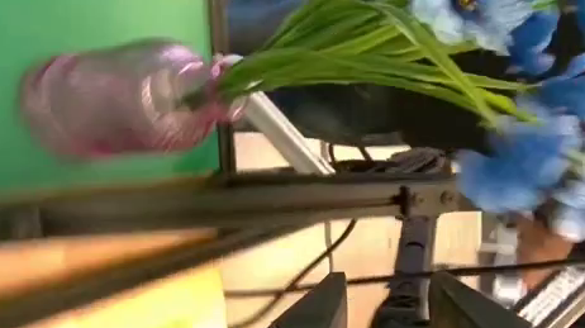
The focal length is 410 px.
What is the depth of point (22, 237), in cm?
18.9
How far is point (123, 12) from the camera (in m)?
0.287
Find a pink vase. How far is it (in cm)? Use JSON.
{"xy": [119, 99], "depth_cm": 20.7}
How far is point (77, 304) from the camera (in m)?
0.269
